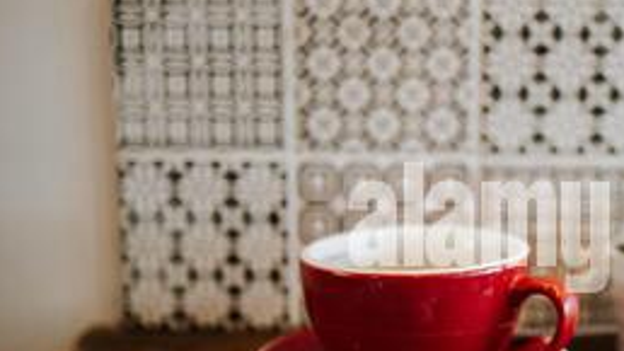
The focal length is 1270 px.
camera depth of the red ceramic cup seen at column 426, row 315	57 cm
the surface at column 436, row 144 depth estimate	72 cm
estimated 3D distance, the red ceramic cup seen at column 426, row 315 to the surface at column 8, row 18	32 cm
camera range to the surface at column 8, row 18	71 cm
